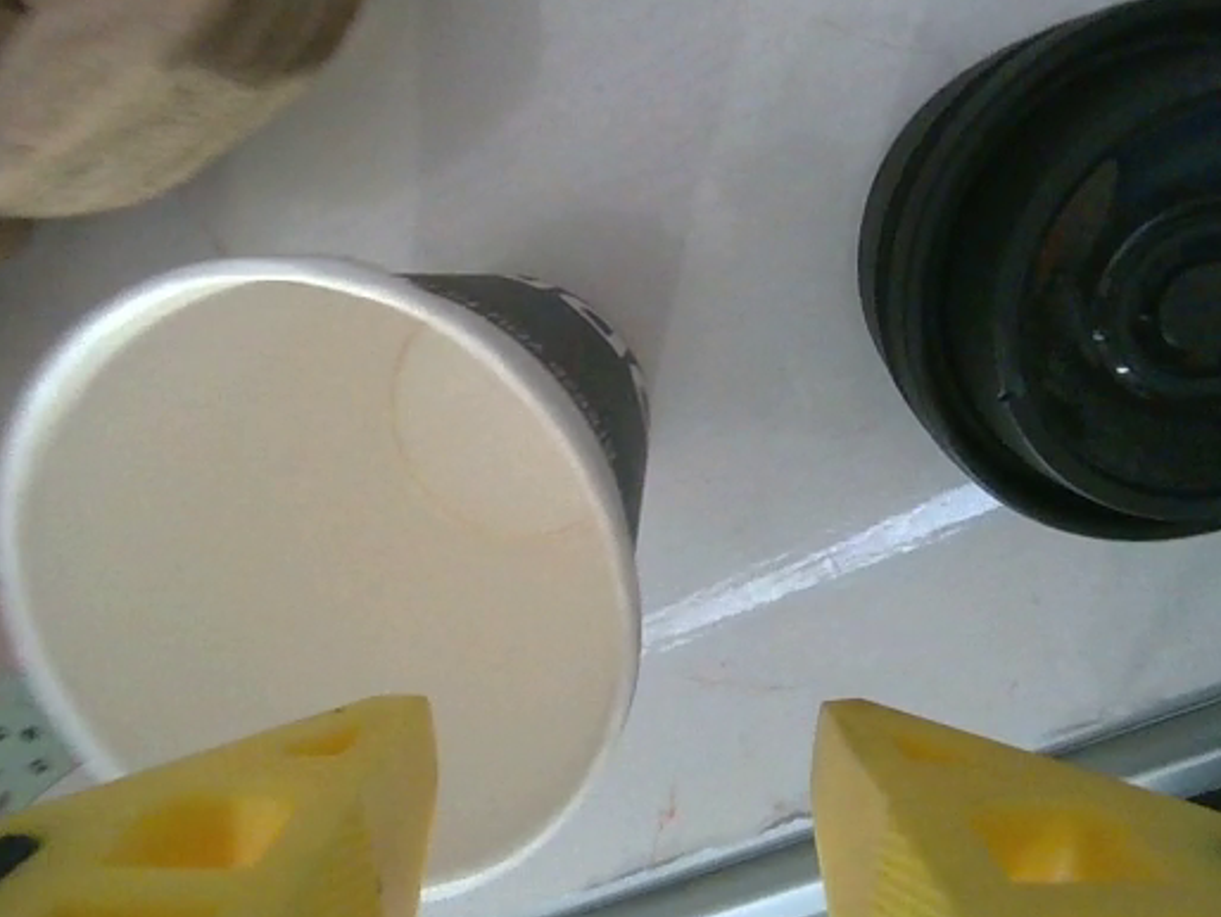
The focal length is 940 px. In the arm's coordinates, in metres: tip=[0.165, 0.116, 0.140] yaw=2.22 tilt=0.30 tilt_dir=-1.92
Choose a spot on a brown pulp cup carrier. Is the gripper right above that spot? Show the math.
Brown pulp cup carrier: pixel (86, 13)
Spot straight below the gripper: (716, 440)
Gap right in the image ≈ -0.088 m
Gap up in the image ≈ 0.081 m
Image right, in the arm's axes = (cos(yaw), sin(yaw)) = (cos(2.22), sin(2.22)) = (-0.605, 0.797)
Image up, in the arm's axes = (-sin(yaw), cos(yaw)) = (-0.797, -0.605)
Move = gap right × image right + gap up × image up = -0.088 × (-0.605, 0.797) + 0.081 × (-0.797, -0.605) = (-0.011, -0.119) m
New position = tip + move = (0.165, 0.116) + (-0.011, -0.119) = (0.154, -0.003) m
Distance to move = √((-0.011)² + (-0.119)²) = 0.120 m
Lined up (within 0.02 m)? 0.120 ≥ 0.02, so no
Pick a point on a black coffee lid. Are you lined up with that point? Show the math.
Black coffee lid: pixel (1122, 231)
Spot straight below the gripper: (716, 440)
Gap right in the image ≈ 0.063 m
Gap up in the image ≈ 0.050 m
Image right, in the arm's axes = (cos(yaw), sin(yaw)) = (cos(2.22), sin(2.22)) = (-0.605, 0.797)
Image up, in the arm's axes = (-sin(yaw), cos(yaw)) = (-0.797, -0.605)
Move = gap right × image right + gap up × image up = 0.063 × (-0.605, 0.797) + 0.050 × (-0.797, -0.605) = (-0.078, 0.020) m
New position = tip + move = (0.165, 0.116) + (-0.078, 0.020) = (0.087, 0.136) m
Distance to move = √((-0.078)² + 0.020²) = 0.081 m
Lined up (within 0.02 m)? 0.081 ≥ 0.02, so no
